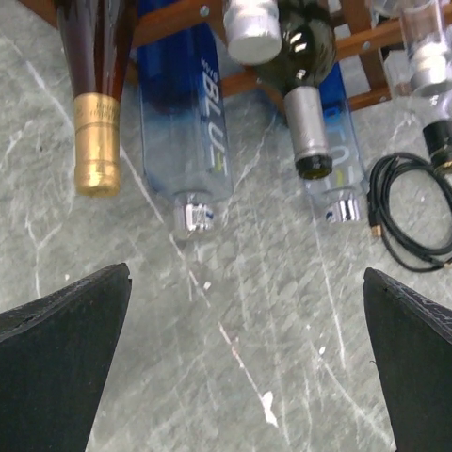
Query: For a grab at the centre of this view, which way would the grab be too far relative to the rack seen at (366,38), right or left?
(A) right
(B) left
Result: (B) left
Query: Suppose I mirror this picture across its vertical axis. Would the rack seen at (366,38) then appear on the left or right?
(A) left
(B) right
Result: (A) left
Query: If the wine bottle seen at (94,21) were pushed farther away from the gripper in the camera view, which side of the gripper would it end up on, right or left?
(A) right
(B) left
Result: (B) left
